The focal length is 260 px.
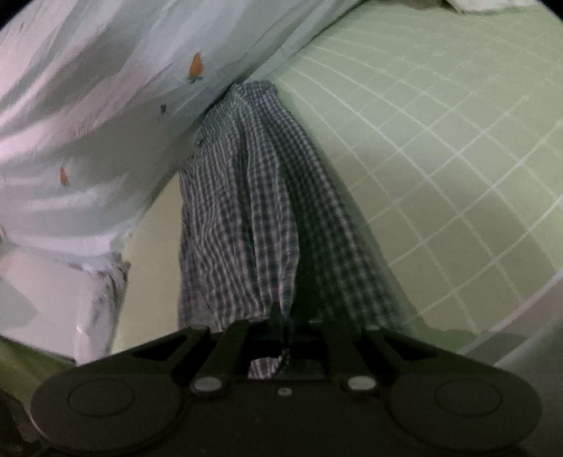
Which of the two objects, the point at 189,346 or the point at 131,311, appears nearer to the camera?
the point at 189,346

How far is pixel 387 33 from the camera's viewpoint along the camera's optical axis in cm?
30.8

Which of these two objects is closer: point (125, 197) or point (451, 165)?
point (451, 165)

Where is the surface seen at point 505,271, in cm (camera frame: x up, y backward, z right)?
(-1.7, -12.4, 13.9)

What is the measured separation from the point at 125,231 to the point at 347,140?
29.59 inches

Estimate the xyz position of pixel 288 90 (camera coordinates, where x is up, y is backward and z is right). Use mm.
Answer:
(282, -419, -1)

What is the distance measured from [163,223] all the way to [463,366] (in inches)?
23.03

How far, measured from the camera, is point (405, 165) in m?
0.21

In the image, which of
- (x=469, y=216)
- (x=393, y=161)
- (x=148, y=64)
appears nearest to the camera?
(x=469, y=216)

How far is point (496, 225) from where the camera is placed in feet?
0.45

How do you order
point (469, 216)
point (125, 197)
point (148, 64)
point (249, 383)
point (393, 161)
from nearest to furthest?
point (249, 383) < point (469, 216) < point (393, 161) < point (148, 64) < point (125, 197)

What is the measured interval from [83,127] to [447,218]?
68.4 cm

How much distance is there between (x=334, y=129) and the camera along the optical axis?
28.7cm

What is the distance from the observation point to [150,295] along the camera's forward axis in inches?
17.20

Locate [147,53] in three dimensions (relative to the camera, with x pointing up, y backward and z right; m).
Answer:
(0.388, -0.367, -0.285)

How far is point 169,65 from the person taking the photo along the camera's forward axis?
406 millimetres

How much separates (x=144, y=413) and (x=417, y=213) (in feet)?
0.67

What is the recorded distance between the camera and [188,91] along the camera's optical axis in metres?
0.47

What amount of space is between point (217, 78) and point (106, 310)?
2.159 feet

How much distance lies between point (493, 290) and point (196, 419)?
0.557 feet

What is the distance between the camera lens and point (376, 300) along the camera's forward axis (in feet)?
0.57

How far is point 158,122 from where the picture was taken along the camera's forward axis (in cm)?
50.0

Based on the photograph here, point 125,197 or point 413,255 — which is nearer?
point 413,255
